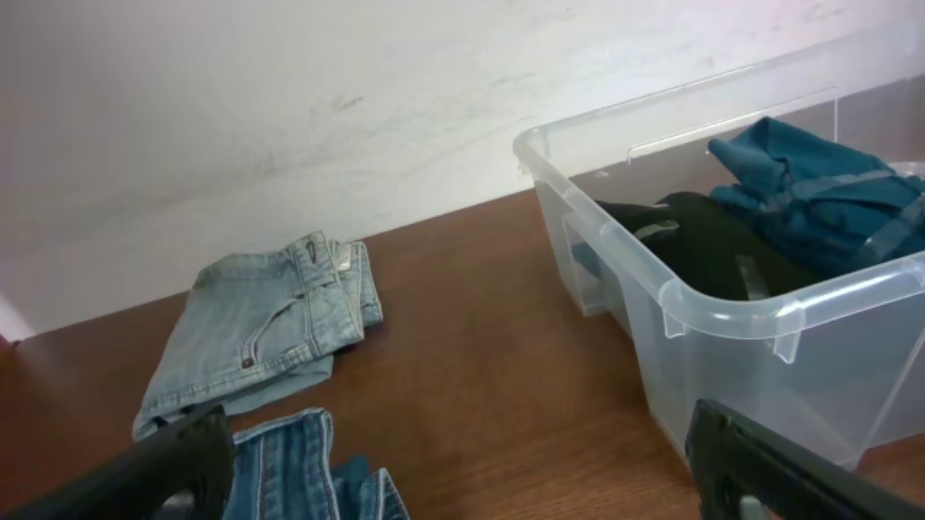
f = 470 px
the teal garment @ (820,197) left-right relation to gripper ... right
jaw tips to the black garment @ (704,244) forward along the gripper's axis ... 20.1 cm
the jeans @ (284,305) fingertip range ... 41.6 cm
range to the teal garment @ (820,197) ... 30.2 cm
the black garment @ (704,244) left/right of gripper ... right
